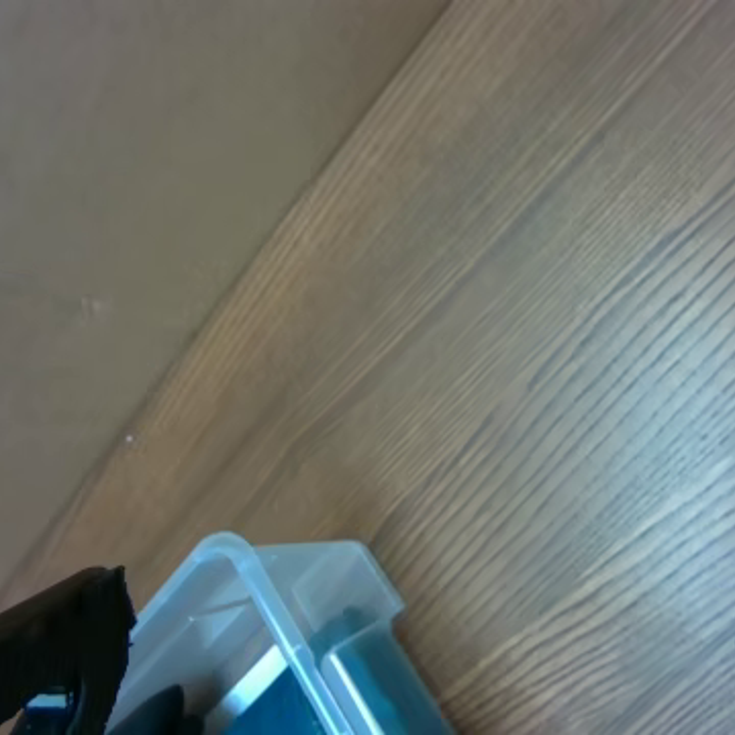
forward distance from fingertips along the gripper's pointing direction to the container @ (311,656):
0.188 m
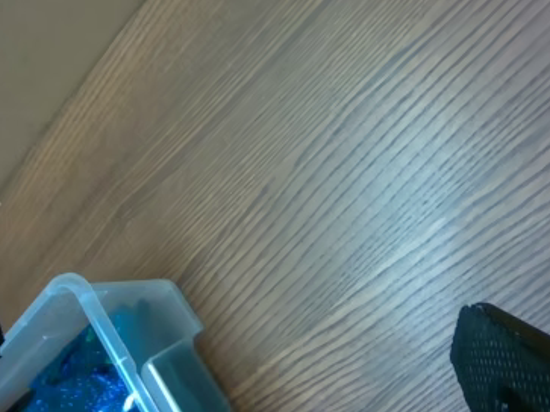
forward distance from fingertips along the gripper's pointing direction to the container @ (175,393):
0.199 m
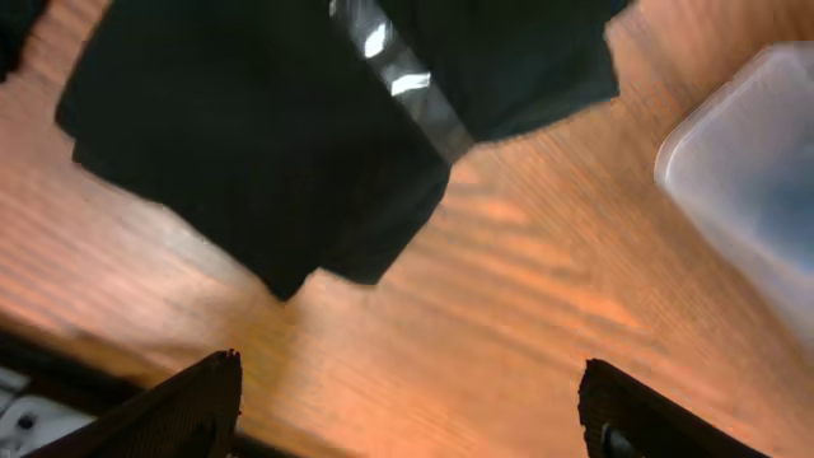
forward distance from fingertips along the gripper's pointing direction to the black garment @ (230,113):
0.098 m
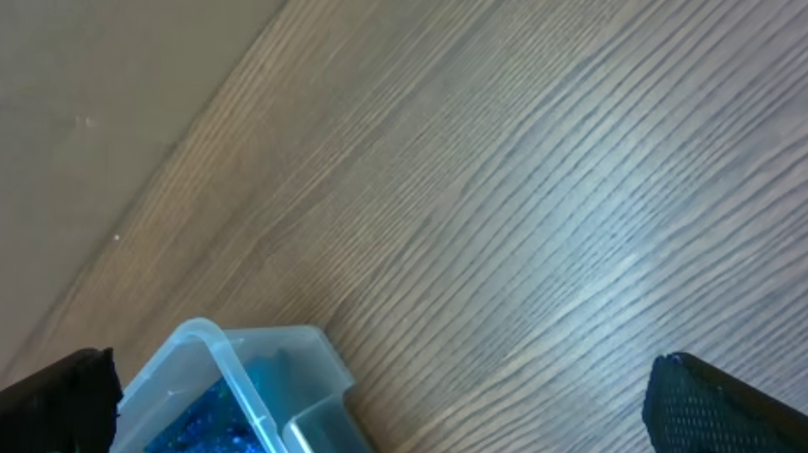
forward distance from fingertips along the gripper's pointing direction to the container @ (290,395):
0.241 m
